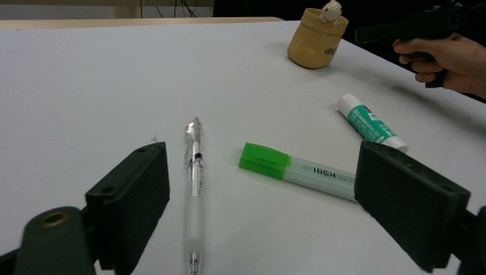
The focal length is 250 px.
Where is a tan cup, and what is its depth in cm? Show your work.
Location: (318, 38)
Edge pixels: (299, 24), (339, 43)
Size in pixels = √((339 − 299)² + (43 − 24)²) = 44 px
Actual size ≈ 7.0 cm
Distance = focal length × actual size ÷ size in pixels = 250 × 7.0 ÷ 44 = 39.8 cm
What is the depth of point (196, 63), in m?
0.348
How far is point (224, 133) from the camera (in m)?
0.244
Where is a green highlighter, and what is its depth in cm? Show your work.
Location: (297, 171)
Edge pixels: (296, 184), (304, 160)
Size in pixels = √((304 − 296)² + (184 − 160)²) = 25 px
Actual size ≈ 2.2 cm
Distance = focal length × actual size ÷ size in pixels = 250 × 2.2 ÷ 25 = 22.0 cm
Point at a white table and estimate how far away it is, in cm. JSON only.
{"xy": [86, 86], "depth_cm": 25.8}
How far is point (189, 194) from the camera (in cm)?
18.3
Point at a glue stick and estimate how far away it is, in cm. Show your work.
Location: (371, 123)
Edge pixels: (362, 136), (379, 119)
Size in pixels = √((379 − 362)² + (136 − 119)²) = 24 px
Actual size ≈ 2.5 cm
Distance = focal length × actual size ÷ size in pixels = 250 × 2.5 ÷ 24 = 26.0 cm
